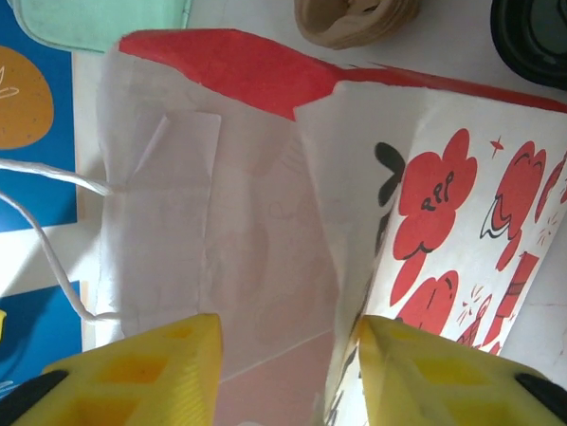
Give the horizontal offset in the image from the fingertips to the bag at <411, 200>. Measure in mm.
Right 30 millimeters.
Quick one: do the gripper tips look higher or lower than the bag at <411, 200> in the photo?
Lower.
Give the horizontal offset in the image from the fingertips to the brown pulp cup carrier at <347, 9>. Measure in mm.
Right 51 millimeters.
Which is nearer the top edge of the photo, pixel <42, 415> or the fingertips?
The fingertips.
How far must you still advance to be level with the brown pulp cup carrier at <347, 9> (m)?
0.306 meters.
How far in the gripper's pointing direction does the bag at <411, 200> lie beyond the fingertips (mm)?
16 millimeters.
